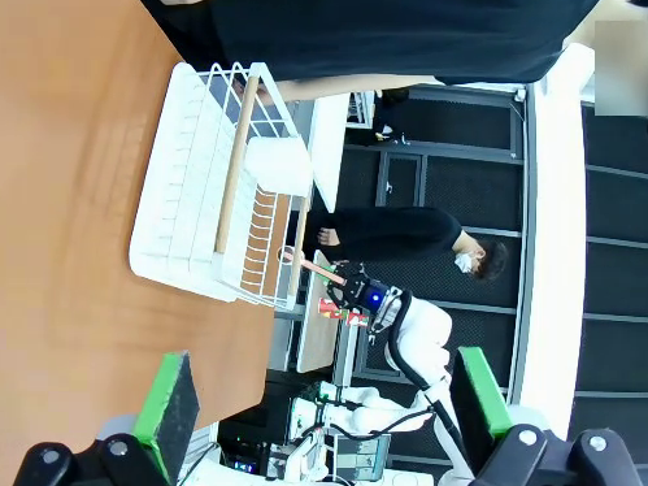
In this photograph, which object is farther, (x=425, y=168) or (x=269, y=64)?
(x=425, y=168)

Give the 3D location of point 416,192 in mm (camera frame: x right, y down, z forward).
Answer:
(718, -387, 3604)

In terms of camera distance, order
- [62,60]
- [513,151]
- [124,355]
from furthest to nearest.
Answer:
[513,151], [124,355], [62,60]

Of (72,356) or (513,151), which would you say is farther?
(513,151)

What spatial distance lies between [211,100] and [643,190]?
12.061 feet

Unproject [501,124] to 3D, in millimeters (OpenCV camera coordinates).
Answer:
(1462, -968, 3595)

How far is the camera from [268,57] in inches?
29.68

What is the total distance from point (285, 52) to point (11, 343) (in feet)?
1.979

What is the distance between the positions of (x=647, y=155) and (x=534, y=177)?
1.092m

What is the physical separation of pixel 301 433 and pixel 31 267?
1878mm

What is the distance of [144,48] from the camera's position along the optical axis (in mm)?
548

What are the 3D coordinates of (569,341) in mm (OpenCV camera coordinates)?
(1793, 723, 3077)

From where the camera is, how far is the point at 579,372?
302.8 centimetres

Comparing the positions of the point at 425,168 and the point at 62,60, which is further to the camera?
the point at 425,168

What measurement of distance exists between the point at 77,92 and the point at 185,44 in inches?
14.44

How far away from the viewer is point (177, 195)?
690 mm

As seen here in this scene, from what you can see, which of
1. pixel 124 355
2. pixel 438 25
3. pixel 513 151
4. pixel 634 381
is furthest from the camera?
pixel 513 151

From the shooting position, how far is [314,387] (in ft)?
7.020

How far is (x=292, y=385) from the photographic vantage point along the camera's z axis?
6.433 ft

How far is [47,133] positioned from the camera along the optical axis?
0.401m

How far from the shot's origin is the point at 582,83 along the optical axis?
3237 millimetres

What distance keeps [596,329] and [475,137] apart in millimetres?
1785

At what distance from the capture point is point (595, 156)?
10.787ft
